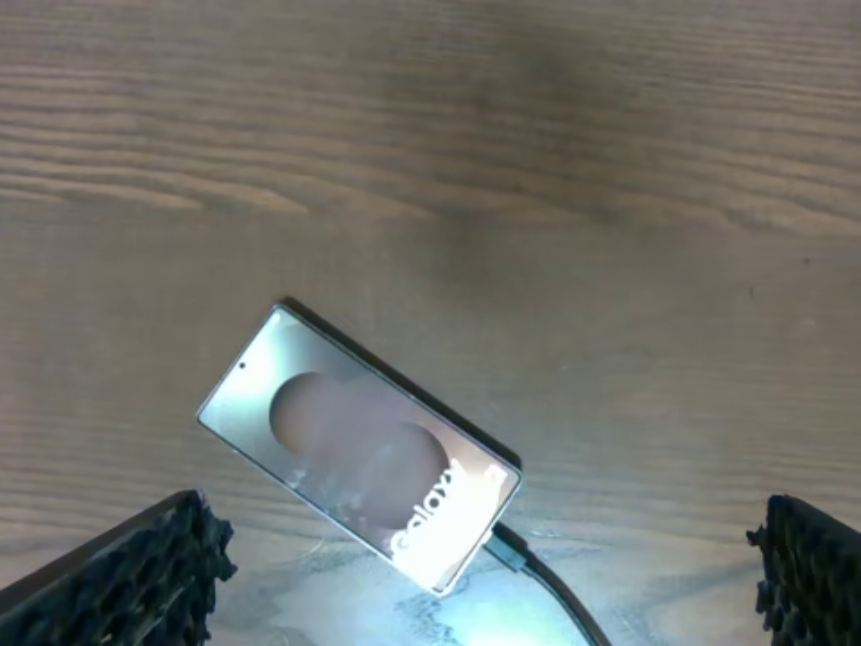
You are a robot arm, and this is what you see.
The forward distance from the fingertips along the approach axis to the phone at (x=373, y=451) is 7 in.
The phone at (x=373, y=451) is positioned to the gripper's left.
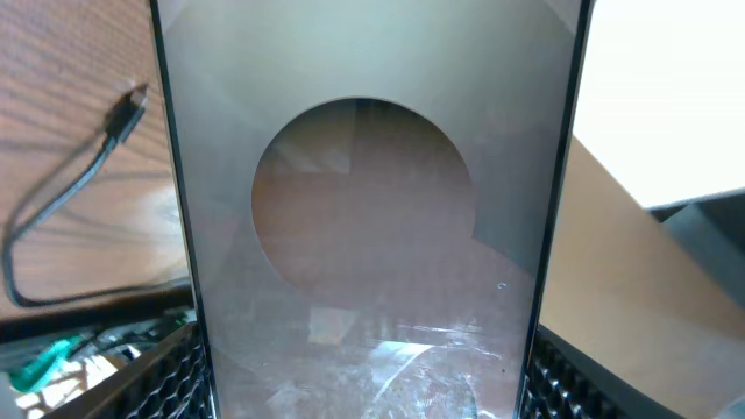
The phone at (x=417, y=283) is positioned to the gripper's right.
